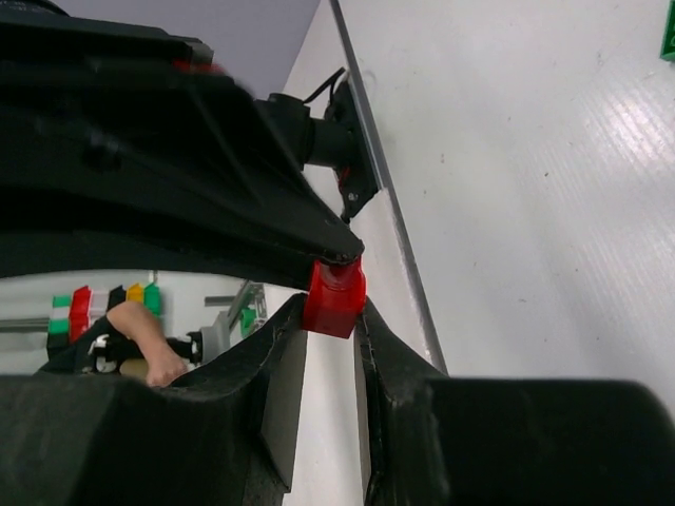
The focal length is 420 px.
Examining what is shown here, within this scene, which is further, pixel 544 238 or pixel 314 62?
pixel 314 62

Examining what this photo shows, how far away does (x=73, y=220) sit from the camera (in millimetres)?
122

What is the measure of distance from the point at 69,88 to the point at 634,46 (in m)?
0.306

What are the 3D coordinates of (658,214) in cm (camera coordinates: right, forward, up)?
(18.4, 24.1, 2.1)

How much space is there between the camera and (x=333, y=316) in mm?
117

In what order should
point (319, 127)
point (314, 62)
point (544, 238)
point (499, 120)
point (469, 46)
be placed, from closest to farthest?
point (544, 238) → point (499, 120) → point (469, 46) → point (319, 127) → point (314, 62)

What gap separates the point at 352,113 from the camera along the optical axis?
56.1cm

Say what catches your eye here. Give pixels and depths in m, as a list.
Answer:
- red lego (335,298): 0.128 m

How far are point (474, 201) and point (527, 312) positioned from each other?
0.362 ft

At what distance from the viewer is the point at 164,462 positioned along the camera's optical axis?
0.098 ft

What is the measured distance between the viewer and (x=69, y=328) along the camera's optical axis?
1879mm

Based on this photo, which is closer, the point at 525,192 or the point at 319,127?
the point at 525,192

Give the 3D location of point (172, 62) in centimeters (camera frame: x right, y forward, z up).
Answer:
(-6.0, 14.3, 6.6)

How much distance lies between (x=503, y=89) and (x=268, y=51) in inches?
21.75

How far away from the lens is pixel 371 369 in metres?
0.082

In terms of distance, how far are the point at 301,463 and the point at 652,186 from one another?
0.877 feet

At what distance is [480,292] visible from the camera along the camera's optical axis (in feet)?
1.193

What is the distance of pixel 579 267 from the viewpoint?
0.283 meters
